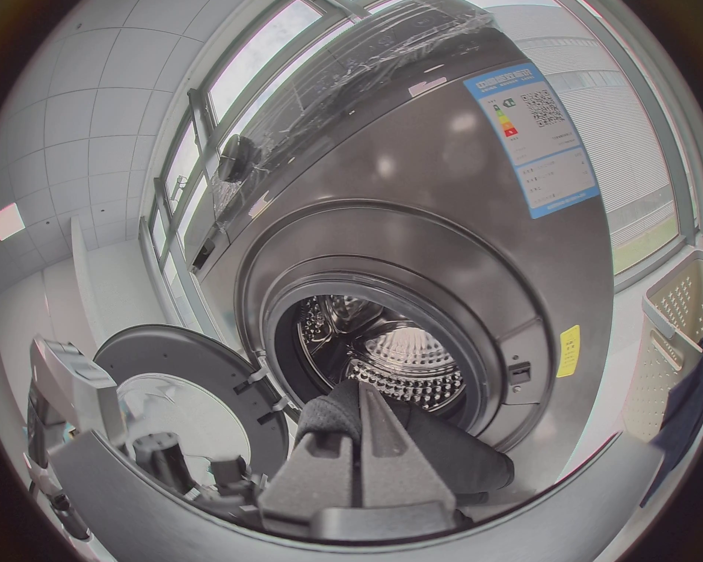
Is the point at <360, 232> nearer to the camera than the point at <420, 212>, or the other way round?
The point at <420, 212> is nearer.
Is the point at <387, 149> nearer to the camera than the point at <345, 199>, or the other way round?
The point at <387, 149> is nearer.
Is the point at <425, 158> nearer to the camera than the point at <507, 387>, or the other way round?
The point at <425, 158> is nearer.
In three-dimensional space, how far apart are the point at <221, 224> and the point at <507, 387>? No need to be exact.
Around 399 millimetres.
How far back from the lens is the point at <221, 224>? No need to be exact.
Depth: 233 millimetres.
